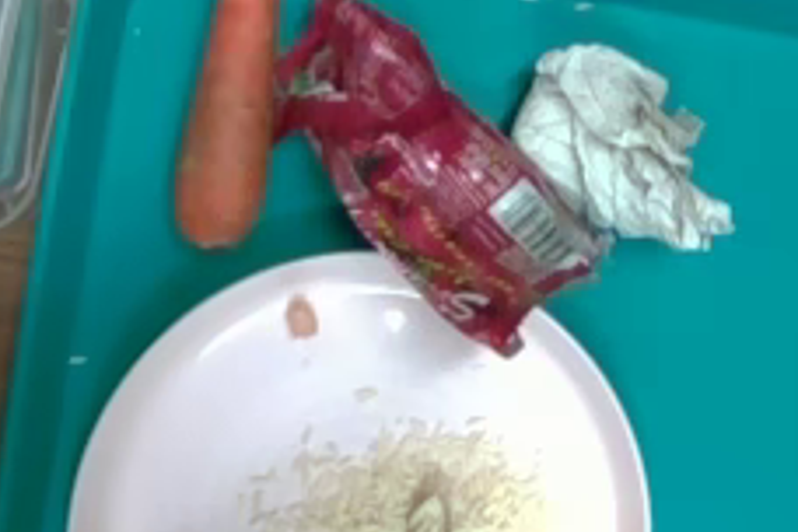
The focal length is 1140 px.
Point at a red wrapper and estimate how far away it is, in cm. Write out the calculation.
Position in the image: (456, 208)
Opposite edges: (302, 40), (541, 301)
Size in the image = sqrt((541 - 302)**2 + (301 - 40)**2) = 354 px
Physical size ~ 11.5 cm
Depth = focal length * physical size / size in the image = 1140 * 11.5 / 354 = 37.0 cm
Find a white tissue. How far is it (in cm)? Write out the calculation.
Position in the image: (603, 141)
Opposite edges: (544, 62), (709, 242)
Size in the image = sqrt((709 - 544)**2 + (242 - 62)**2) = 244 px
Physical size ~ 7.8 cm
Depth = focal length * physical size / size in the image = 1140 * 7.8 / 244 = 36.4 cm
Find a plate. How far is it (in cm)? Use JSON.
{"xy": [246, 390], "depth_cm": 37.5}
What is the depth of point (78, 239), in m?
0.370
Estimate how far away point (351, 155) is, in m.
0.368
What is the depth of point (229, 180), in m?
0.356
